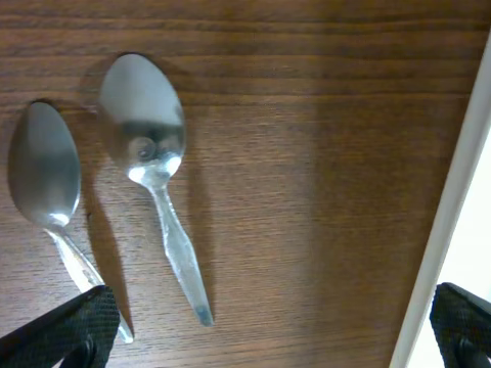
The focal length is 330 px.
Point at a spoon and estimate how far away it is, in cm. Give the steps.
Location: (43, 163)
Endpoints: (15, 206), (78, 193)
Size in pixels = √((78 − 15)² + (206 − 193)²) = 64 px
Real size ≈ 2.4 cm
Distance = focal length × real size ÷ size in pixels = 330 × 2.4 ÷ 64 = 12.4 cm
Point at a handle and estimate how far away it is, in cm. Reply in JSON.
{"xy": [179, 249], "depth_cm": 15.1}
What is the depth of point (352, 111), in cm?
12.6
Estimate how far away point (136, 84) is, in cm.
11.1
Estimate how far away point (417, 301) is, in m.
0.181
